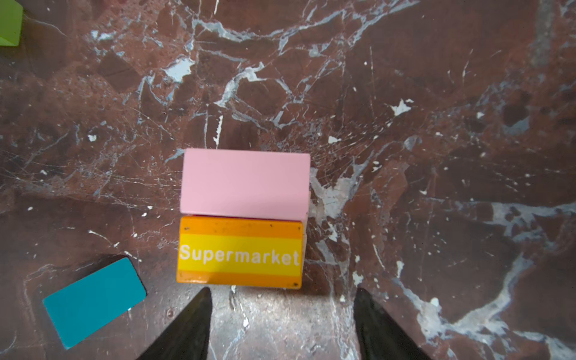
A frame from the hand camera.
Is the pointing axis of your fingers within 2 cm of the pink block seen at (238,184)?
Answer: No.
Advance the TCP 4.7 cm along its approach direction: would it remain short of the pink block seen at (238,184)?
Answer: No.
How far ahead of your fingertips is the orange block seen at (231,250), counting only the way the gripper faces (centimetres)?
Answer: 0.9 cm.
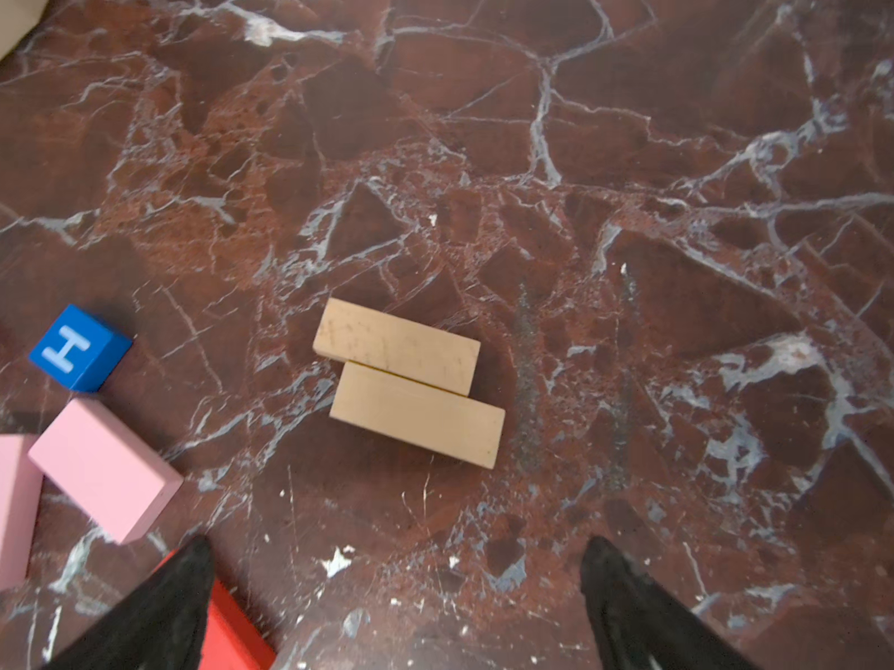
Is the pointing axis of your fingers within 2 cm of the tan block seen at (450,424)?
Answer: No.
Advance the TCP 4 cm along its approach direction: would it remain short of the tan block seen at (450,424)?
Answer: Yes.
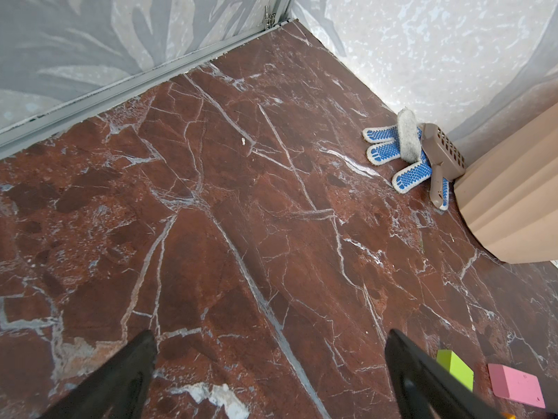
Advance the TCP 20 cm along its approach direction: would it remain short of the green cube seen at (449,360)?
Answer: No.
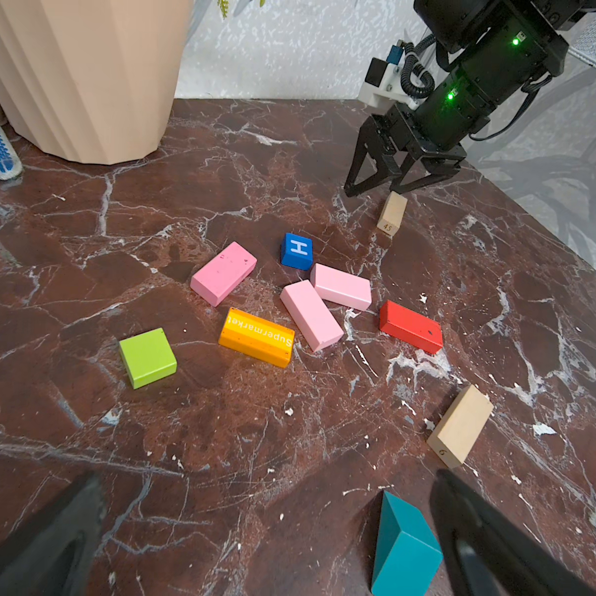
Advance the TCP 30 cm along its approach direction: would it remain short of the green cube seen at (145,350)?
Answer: No.
